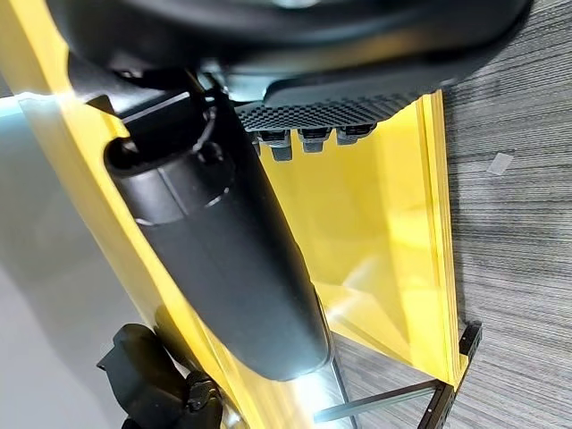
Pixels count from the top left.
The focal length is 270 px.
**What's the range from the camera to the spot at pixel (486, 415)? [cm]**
80.9

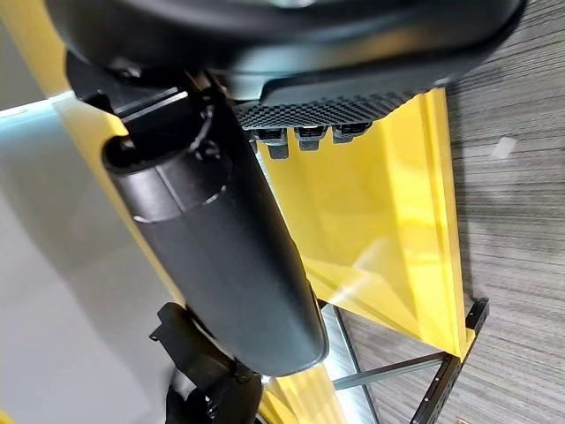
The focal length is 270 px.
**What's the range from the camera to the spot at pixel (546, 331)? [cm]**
70.7

